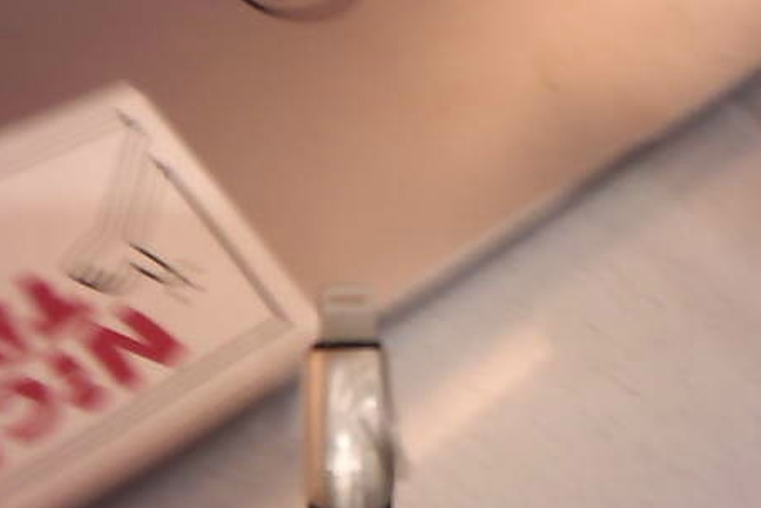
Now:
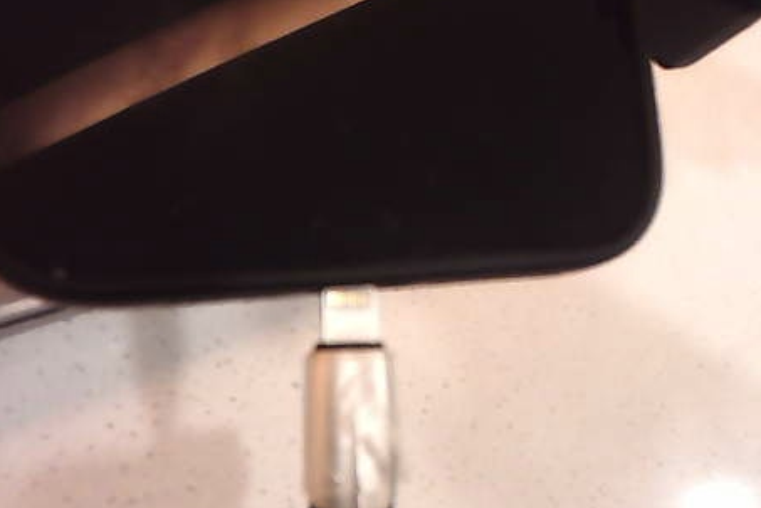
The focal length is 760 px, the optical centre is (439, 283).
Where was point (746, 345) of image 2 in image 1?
out of view
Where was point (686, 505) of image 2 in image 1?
out of view
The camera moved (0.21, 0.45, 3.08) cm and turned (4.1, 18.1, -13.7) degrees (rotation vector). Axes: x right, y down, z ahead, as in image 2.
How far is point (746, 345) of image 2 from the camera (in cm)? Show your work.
Match in image 1: out of view, so can't triangulate
Estimated depth ≈ 30.9 cm
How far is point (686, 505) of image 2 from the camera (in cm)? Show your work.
Match in image 1: out of view, so can't triangulate
Estimated depth ≈ 24.1 cm
